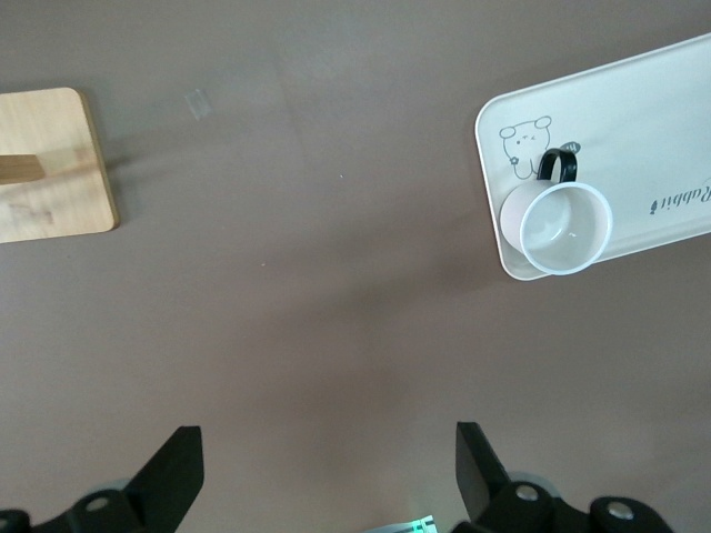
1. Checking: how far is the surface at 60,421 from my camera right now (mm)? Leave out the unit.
584
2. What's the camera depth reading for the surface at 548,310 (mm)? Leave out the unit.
546
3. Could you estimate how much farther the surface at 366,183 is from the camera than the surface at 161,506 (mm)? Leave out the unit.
380
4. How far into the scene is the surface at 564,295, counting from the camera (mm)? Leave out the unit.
541
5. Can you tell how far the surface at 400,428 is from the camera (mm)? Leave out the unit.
590
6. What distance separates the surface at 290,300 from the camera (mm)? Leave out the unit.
538
